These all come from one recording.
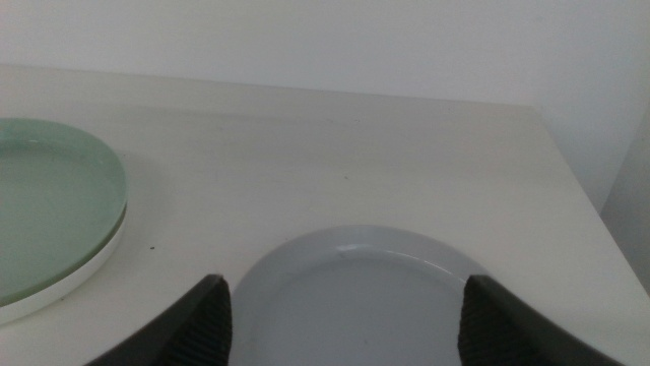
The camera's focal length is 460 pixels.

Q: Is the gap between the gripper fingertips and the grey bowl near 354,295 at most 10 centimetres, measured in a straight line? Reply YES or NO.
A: NO
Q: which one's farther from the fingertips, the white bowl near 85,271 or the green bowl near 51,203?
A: the green bowl
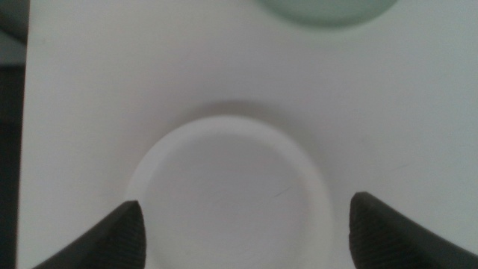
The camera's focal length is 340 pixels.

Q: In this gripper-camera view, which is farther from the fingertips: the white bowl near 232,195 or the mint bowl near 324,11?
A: the mint bowl
